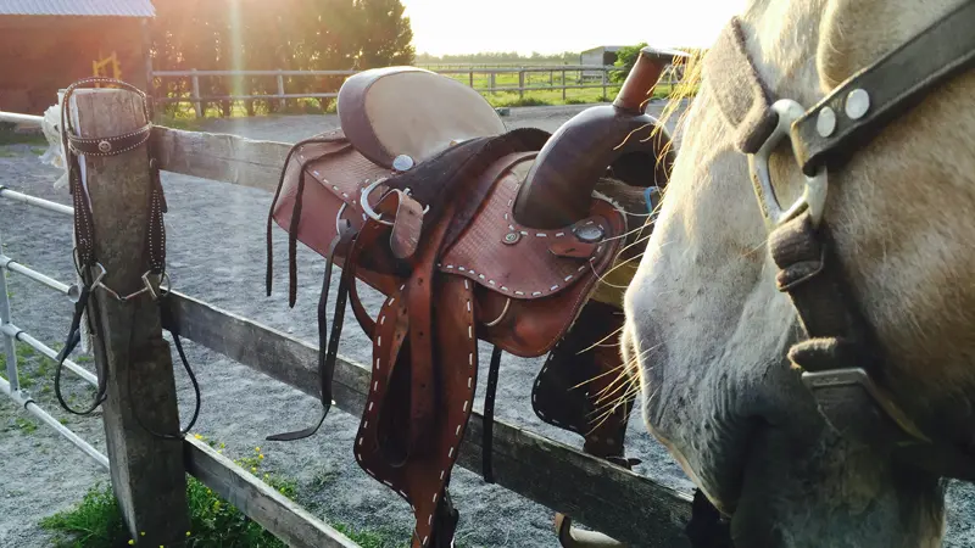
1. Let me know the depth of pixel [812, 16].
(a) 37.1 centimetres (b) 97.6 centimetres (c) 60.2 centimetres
(c)
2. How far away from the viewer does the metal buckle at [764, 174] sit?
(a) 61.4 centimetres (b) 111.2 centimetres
(a)
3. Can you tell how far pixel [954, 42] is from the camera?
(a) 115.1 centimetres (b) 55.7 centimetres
(b)
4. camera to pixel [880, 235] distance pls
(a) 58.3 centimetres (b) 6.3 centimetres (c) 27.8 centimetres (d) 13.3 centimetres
(a)
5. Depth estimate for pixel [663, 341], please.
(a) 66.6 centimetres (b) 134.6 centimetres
(a)
